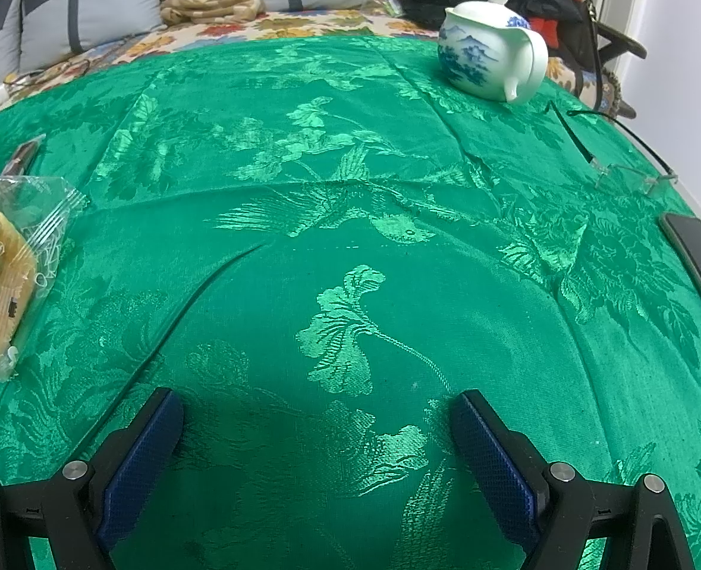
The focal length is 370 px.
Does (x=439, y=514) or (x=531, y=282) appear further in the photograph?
(x=531, y=282)

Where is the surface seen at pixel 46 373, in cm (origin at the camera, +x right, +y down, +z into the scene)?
(-12.2, 3.6, 10.8)

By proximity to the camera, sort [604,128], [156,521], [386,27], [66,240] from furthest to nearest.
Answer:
[386,27], [604,128], [66,240], [156,521]

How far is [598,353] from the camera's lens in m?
0.13

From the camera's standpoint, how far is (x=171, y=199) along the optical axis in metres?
0.17

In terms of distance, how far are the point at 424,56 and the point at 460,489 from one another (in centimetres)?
42.2

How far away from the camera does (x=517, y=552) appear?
0.09 meters

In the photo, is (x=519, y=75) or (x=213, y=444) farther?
(x=519, y=75)

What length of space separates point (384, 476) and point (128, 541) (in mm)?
85

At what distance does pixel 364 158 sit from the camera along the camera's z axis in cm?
20.5

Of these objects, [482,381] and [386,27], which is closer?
[482,381]

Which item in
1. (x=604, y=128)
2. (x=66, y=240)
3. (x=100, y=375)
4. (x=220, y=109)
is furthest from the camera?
(x=604, y=128)

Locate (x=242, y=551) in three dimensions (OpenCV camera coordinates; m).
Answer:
(-0.029, 0.078, 0.084)

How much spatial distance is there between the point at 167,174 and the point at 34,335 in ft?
0.39

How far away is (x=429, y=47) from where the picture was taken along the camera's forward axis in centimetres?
39.9

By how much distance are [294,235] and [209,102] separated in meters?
0.18

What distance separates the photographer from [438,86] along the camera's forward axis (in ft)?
0.98

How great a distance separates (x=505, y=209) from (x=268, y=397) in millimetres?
154

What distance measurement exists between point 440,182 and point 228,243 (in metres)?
0.12

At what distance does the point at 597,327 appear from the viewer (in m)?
0.14

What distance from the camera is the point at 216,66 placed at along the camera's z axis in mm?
315

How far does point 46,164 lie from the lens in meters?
0.21

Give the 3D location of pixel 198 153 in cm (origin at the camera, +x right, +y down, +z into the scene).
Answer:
(-9.2, -8.3, 20.4)
